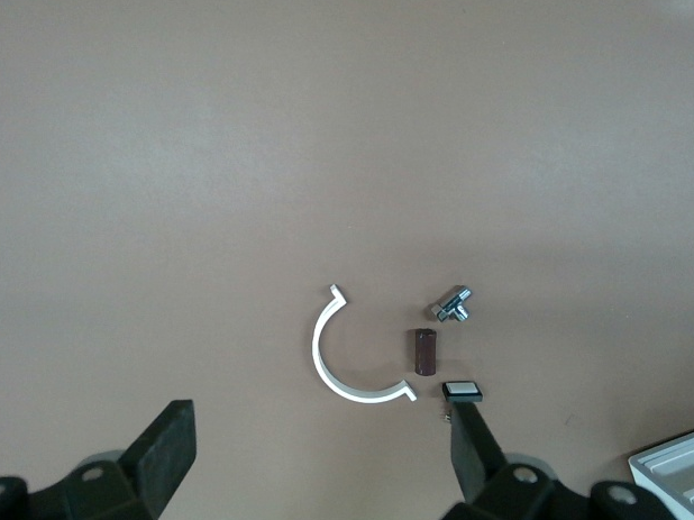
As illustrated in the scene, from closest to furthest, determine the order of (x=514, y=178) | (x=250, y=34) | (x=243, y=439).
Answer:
(x=250, y=34) → (x=514, y=178) → (x=243, y=439)

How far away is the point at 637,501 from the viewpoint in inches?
3.67

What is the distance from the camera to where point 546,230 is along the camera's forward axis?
1.998ft

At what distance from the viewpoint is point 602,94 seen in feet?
1.918

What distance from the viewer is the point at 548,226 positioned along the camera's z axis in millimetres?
608

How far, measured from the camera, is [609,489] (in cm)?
9.8

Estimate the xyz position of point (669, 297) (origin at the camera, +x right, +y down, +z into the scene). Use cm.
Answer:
(47.3, 5.4, 62.8)

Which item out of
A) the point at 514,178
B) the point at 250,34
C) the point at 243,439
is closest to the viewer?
the point at 250,34

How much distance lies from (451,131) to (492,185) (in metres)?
0.093

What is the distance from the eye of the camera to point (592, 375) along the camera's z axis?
641 mm

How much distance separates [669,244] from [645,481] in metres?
0.341

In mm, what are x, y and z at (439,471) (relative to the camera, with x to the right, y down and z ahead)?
(141, 321, 655)

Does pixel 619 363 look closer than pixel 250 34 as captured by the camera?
No

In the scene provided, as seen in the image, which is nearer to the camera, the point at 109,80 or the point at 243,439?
the point at 109,80

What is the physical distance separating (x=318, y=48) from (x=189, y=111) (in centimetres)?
18.8

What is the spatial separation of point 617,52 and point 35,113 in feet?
2.538

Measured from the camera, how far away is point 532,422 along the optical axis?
0.649 metres

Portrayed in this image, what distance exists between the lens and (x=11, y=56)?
555 mm

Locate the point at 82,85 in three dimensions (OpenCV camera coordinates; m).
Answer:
(-0.343, -0.226, 0.562)

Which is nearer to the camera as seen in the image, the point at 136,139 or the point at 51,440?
the point at 136,139

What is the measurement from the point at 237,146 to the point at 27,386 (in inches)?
17.90

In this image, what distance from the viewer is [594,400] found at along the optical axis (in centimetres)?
64.7

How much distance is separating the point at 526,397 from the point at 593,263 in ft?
0.718
